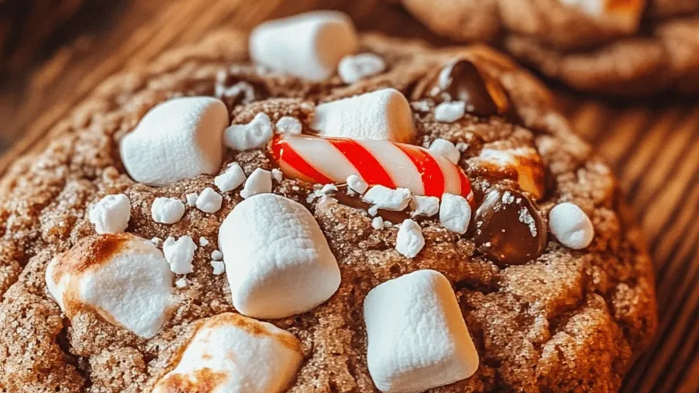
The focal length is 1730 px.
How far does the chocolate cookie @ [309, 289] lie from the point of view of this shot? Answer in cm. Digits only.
21.0
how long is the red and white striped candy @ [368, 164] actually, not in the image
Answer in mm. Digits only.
25
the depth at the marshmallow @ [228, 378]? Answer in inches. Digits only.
8.0
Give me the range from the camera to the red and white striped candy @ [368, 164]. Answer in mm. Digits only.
220
